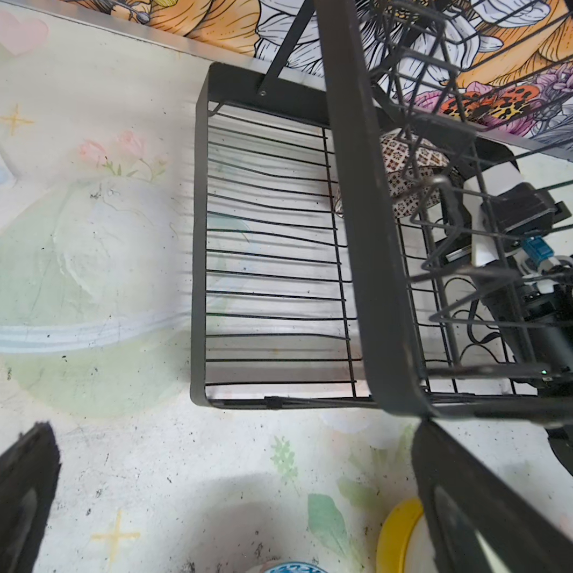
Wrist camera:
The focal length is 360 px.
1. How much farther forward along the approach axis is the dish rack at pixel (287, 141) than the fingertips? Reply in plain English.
That'd be 349 mm.
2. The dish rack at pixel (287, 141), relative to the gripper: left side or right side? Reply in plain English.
Right, judging by the image.
